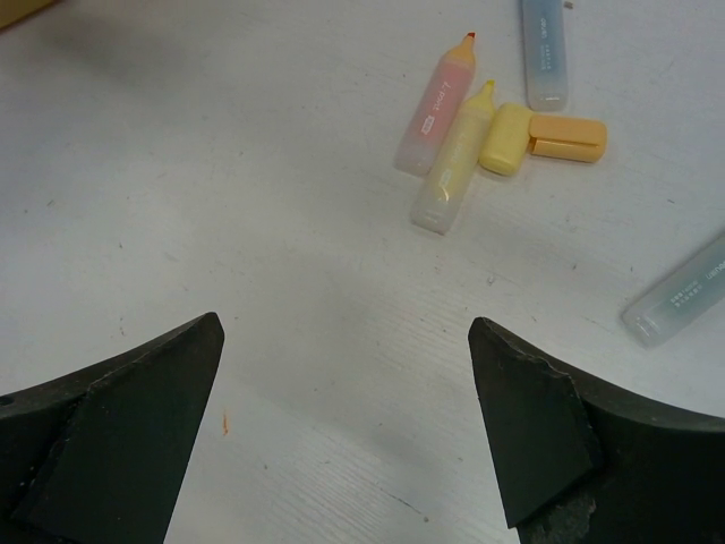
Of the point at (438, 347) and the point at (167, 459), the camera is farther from the point at (438, 347).
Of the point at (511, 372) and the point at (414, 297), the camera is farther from the point at (414, 297).
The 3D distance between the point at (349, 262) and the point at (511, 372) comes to 0.17 m.
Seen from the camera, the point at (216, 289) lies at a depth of 0.27 m.
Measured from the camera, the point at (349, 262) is 0.27 m away.
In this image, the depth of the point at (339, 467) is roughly 0.24 m.
